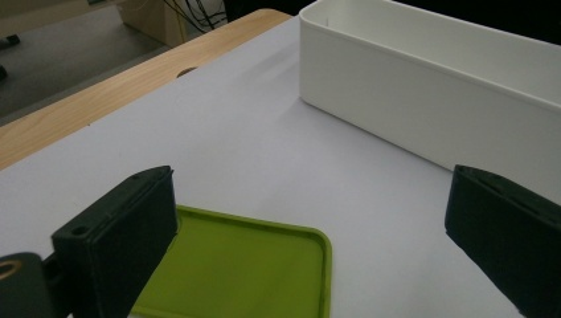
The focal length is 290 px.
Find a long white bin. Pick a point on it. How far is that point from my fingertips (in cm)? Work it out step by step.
Where the fingertips would meet: pixel (305, 178), depth ≈ 11.4 cm
Long white bin: pixel (445, 82), depth ≈ 21.3 cm
Ahead = object depth - fingertip depth = 21.3 - 11.4 = 9.9 cm
Right of the fingertips ≈ 11.3 cm
Down from the fingertips ≈ -6.4 cm
Total distance = √(ahead² + right² + down²) = √(9.9² + 11.3² + (-6.4)²) = 16.3 cm
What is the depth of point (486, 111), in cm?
20.8
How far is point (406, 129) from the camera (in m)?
0.26
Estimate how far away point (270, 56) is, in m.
0.39
